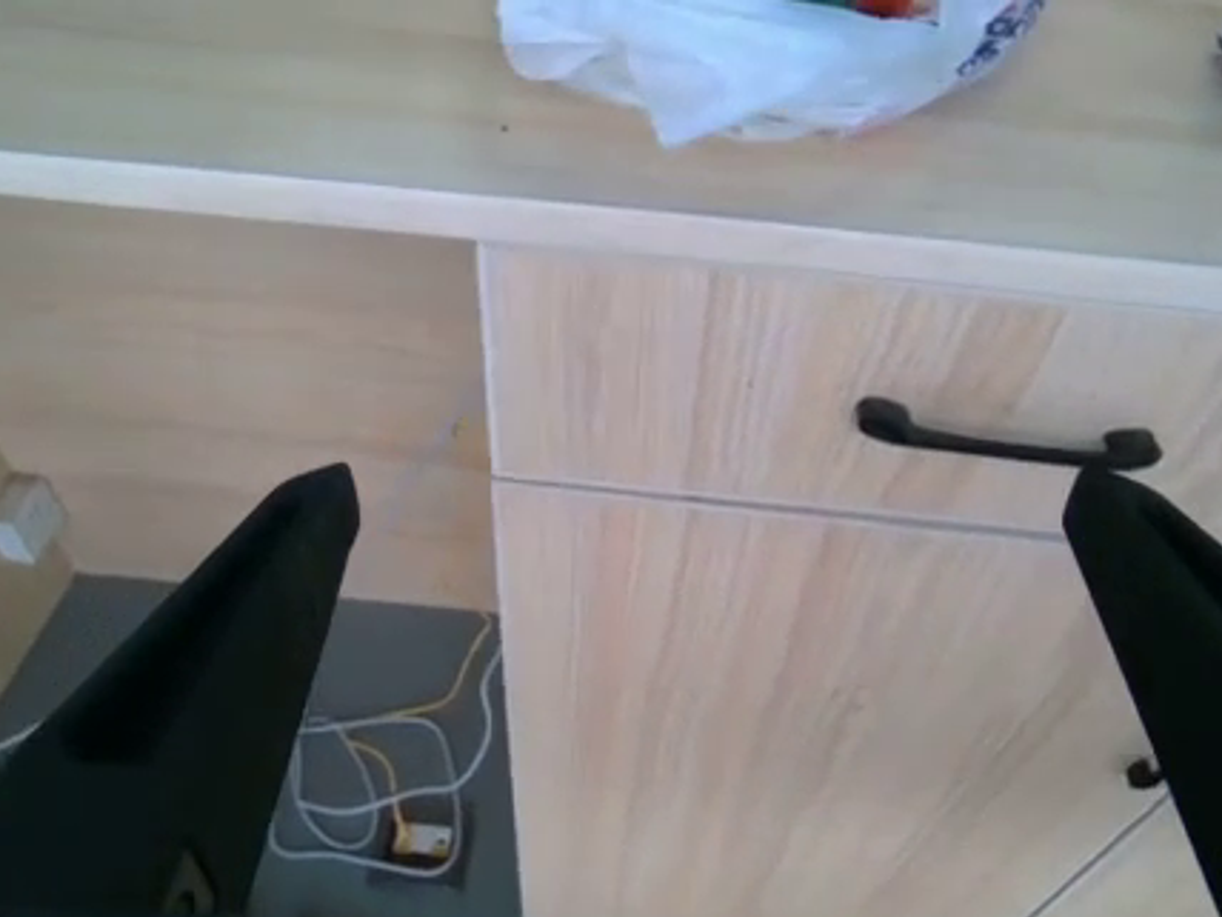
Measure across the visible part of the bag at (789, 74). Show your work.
Real size ≈ 19.7 cm
Edge pixels: (523, 74), (983, 74)
Apparent size = 983 - 523 = 460 px
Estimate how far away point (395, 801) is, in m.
1.195
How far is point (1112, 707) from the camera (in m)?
0.571
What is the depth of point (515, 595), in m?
0.529
